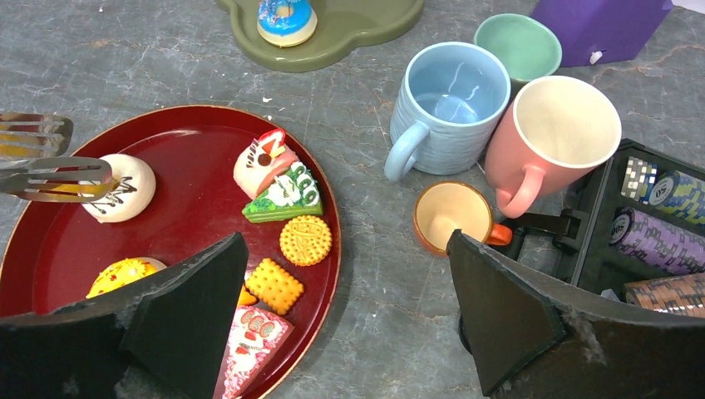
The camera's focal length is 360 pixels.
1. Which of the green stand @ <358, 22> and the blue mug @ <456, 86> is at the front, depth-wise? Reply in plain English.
I'd say the blue mug.
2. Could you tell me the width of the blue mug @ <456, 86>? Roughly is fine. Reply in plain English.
About 88 millimetres across.
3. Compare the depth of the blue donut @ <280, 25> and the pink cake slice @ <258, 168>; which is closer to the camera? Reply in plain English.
Should be the pink cake slice.
